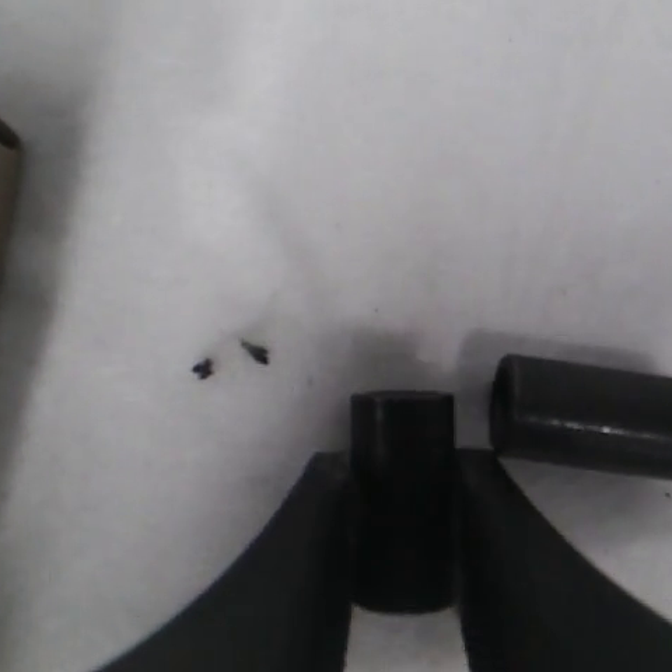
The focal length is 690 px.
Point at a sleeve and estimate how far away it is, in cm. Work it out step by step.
Pixel: (402, 433)
Endpoints: (402, 391), (402, 613)
Apparent size = 613 − 391 = 222 px
True size ≈ 3.3 cm
Distance from the camera = focal length × true size ÷ apparent size = 690 × 3.3 ÷ 222 = 10.3 cm
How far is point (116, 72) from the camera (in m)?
0.124
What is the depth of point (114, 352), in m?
0.121
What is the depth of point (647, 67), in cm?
13.5
